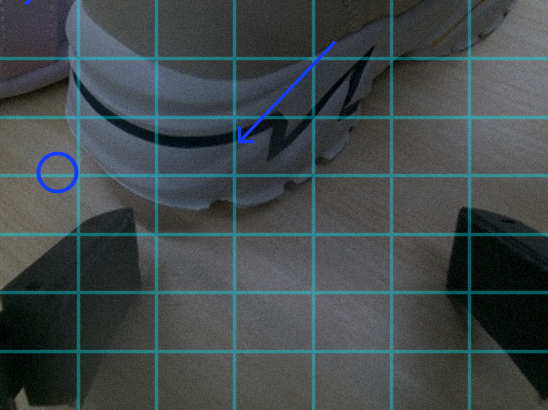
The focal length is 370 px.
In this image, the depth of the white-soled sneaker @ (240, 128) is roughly 8.8 cm.
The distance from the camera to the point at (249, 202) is 10.5 cm.
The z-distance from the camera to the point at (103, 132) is 9.2 cm.
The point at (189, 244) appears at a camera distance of 10.6 cm.
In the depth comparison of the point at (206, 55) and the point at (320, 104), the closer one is the point at (206, 55).
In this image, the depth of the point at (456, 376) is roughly 9.1 cm.
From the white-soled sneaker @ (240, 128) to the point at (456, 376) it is 7.9 cm.
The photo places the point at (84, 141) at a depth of 9.9 cm.
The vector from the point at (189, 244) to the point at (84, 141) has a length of 4.0 cm.
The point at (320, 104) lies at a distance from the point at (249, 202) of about 3.3 cm.
